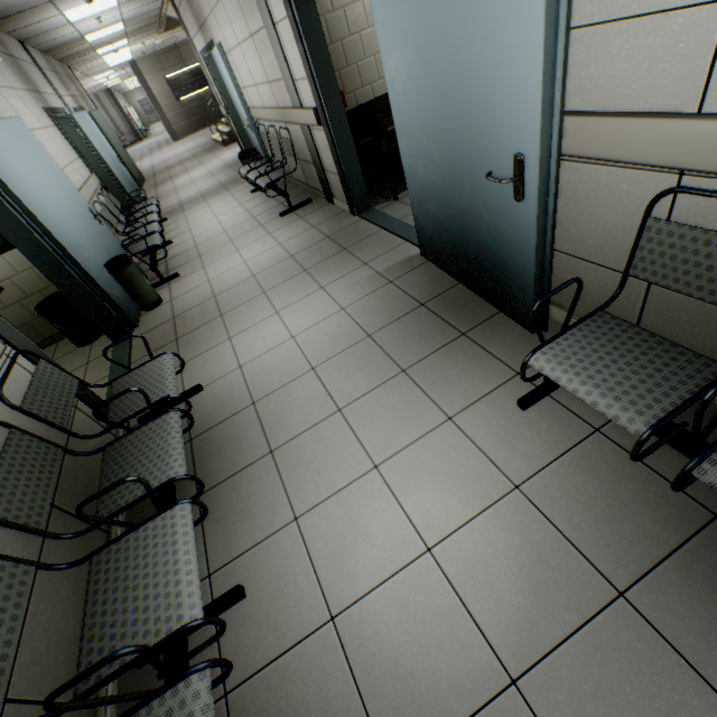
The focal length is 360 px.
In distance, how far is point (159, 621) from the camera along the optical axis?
1.27m

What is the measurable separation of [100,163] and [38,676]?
9.35 metres

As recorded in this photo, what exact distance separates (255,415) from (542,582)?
6.22 ft

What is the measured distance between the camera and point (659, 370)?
4.50ft

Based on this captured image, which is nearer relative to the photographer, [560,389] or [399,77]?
[560,389]

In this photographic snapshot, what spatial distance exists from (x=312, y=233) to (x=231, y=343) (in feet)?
6.57

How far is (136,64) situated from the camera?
52.9 feet

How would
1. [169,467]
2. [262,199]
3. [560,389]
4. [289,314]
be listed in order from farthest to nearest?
1. [262,199]
2. [289,314]
3. [560,389]
4. [169,467]

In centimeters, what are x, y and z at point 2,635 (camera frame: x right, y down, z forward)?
(-121, 94, 121)

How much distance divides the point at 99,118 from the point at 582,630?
46.6 feet

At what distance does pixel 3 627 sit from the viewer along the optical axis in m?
1.23

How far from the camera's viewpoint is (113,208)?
6039 mm

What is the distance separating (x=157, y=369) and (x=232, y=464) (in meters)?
0.85

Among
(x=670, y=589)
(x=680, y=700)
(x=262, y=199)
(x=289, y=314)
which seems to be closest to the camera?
(x=680, y=700)

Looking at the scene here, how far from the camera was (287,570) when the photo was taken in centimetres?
172

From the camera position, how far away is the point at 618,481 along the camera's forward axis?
157 centimetres

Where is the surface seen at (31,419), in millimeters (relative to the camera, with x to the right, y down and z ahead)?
(-1822, 341, 2000)

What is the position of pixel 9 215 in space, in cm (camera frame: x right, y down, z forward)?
(-299, -122, 307)

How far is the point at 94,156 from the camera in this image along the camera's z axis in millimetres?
7566

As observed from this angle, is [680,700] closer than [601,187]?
Yes

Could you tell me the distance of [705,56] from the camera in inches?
44.6

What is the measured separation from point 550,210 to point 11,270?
5.27 metres
